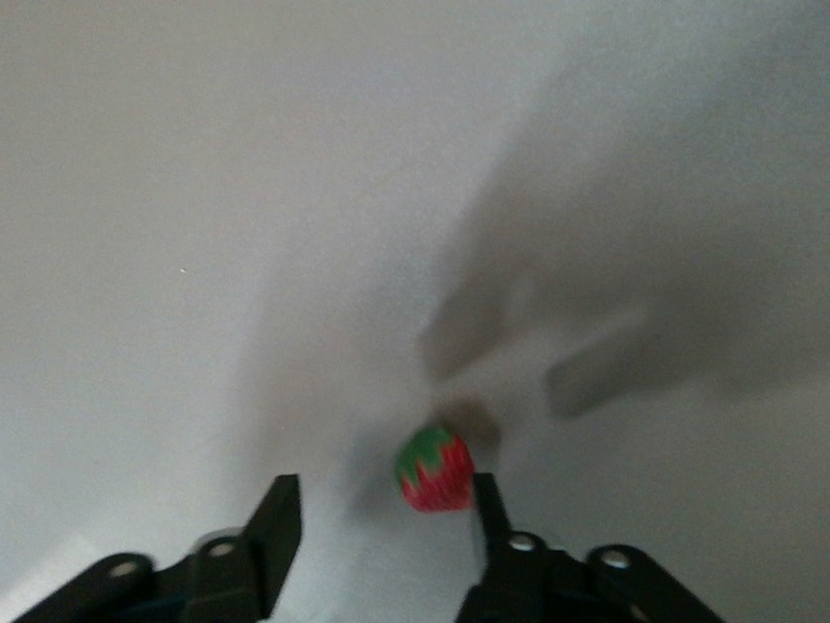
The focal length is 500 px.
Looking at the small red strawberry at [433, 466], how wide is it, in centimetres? That'd be about 3.0 cm.
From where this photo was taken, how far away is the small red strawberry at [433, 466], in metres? Approximately 0.176 m.
